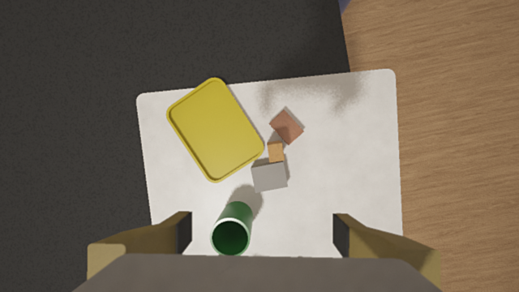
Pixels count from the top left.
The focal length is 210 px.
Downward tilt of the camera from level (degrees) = 85
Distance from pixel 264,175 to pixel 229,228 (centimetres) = 12.9
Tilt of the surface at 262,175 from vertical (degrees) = 90
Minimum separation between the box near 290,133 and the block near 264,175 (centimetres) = 2.9
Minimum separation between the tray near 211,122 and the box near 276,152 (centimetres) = 0.7
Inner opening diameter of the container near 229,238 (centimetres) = 5.6
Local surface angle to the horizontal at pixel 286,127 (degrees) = 0
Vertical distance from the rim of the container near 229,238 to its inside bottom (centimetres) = 7.9
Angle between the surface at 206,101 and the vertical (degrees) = 90
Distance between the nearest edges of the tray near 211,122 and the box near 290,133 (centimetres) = 2.7
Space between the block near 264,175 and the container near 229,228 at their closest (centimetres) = 3.4
